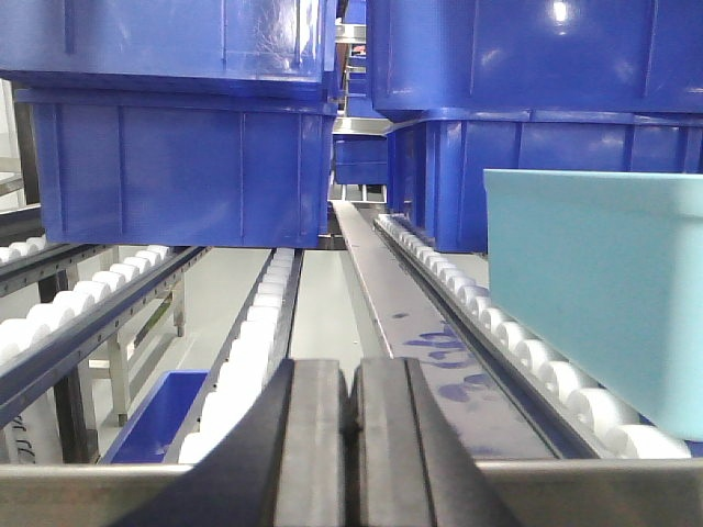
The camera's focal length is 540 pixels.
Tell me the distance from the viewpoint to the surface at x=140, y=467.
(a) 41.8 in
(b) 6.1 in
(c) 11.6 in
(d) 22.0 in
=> b
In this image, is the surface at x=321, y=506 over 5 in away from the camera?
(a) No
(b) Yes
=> a
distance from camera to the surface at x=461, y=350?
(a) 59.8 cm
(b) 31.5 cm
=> b
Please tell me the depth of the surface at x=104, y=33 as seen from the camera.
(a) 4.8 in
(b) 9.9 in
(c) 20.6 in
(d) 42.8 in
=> c
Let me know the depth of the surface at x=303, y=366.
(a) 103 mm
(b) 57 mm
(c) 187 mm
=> a
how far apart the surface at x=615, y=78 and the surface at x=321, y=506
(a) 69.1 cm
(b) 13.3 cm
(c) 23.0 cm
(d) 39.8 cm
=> a
